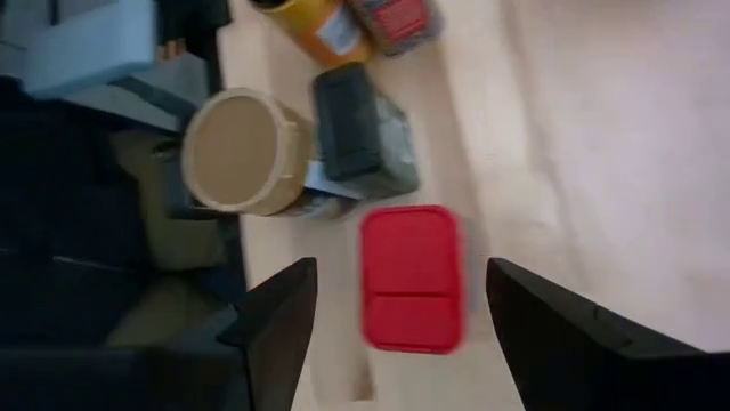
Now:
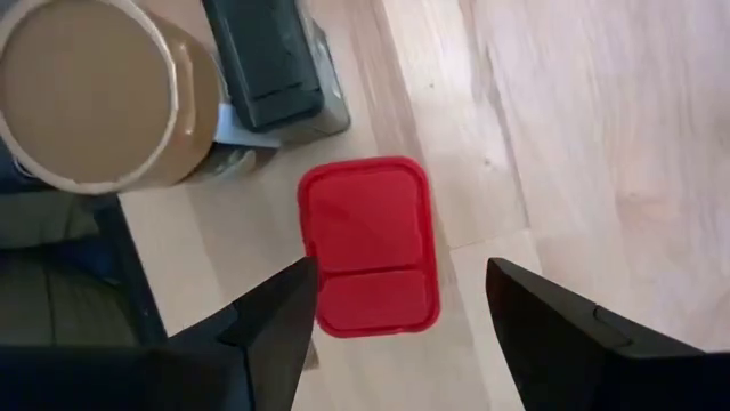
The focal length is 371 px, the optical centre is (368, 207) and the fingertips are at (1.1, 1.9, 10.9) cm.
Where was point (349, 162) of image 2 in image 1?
[398, 208]
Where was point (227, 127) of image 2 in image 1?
[317, 177]
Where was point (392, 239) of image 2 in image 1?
[427, 270]
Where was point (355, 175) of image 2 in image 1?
[400, 216]
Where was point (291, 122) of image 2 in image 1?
[360, 176]
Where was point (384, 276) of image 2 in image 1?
[420, 301]
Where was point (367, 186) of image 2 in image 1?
[410, 226]
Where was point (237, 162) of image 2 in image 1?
[323, 205]
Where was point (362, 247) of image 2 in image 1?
[402, 274]
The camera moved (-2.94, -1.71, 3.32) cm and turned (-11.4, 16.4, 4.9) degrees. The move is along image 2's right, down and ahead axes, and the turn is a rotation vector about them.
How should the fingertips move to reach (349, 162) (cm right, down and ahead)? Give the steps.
Match in image 1: (398, 208)
Lens distortion: small
Without the rotation = (398, 208) rotated by (11.4, -16.4, -4.9) degrees = (287, 134)
Shift in x = 287 - 349 = -62 px
Pixels from centre = 287 - 368 = -81 px
Depth = (focal length × move right - pixels from centre × move ahead) / shift = (371 × (-2.94) - (-81) × 3.32) / (-62) = (-1090.74 - (-268.92)) / (-62) = -821.82 / (-62) = 13.3 cm
Right of the camera = (x - centre x) × depth / focal length = (349 - 368) × 13.3 / 371 = -0.7 cm
Down from the camera = (y - centre y) × depth / focal length = (162 - 207) × 13.3 / 371 = -1.6 cm
Offset = (right, down, depth) - fingertips = (-0.7, -1.6, 13.3) - (1.1, 1.9, 10.9) = (-1.8, -3.5, 2.4) cm
Between the fingers? no
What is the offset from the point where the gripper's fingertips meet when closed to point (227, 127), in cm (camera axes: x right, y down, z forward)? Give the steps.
Match in image 1: (317, 177)
Lens distortion: small
Without the rotation = (317, 177) rotated by (11.4, -16.4, -4.9) degrees = (190, 104)
Shift in x = 190 - 227 = -37 px
Pixels from centre = 190 - 368 = -178 px
Depth = (focal length × move right - pixels from centre × move ahead) / shift = (371 × (-2.94) - (-178) × 3.32) / (-37) = (-1090.74 - (-590.96)) / (-37) = -499.78 / (-37) = 13.5 cm
Right of the camera = (x - centre x) × depth / focal length = (227 - 368) × 13.5 / 371 = -5.1 cm
Down from the camera = (y - centre y) × depth / focal length = (127 - 207) × 13.5 / 371 = -2.9 cm
Offset = (right, down, depth) - fingertips = (-5.1, -2.9, 13.5) - (1.1, 1.9, 10.9) = (-6.2, -4.8, 2.6) cm
Between the fingers? no
